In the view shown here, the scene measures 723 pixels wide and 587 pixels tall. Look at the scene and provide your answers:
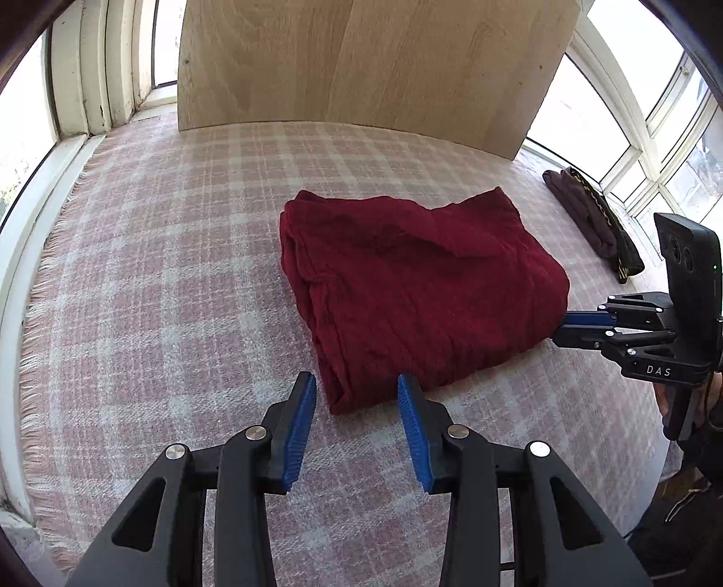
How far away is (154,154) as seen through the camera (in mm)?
189

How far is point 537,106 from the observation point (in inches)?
12.62

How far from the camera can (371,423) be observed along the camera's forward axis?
0.134m

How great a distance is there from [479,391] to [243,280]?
6.34 inches

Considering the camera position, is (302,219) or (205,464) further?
(302,219)

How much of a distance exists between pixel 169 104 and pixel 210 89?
0.401ft

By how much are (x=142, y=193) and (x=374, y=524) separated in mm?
281

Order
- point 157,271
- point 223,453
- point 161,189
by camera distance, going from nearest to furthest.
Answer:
point 223,453, point 157,271, point 161,189

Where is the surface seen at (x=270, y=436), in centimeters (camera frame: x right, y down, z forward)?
(-2.6, 3.9, 7.4)

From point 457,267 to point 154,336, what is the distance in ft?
0.600

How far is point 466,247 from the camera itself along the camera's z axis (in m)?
0.167

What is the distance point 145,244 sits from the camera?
14.5 cm

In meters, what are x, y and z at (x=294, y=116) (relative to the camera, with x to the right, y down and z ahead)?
(-0.073, -0.220, 0.261)

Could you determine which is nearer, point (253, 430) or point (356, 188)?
point (253, 430)

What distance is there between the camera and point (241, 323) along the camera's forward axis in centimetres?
14.1

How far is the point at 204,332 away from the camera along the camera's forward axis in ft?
0.434

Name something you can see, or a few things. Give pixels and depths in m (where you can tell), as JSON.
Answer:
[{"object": "wooden board", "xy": [361, 59]}, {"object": "dark red garment", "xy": [406, 289], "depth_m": 0.148}, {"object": "pink plaid blanket", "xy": [158, 294], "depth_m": 0.133}, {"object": "window frames", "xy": [633, 149]}]

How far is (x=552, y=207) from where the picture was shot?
376 mm
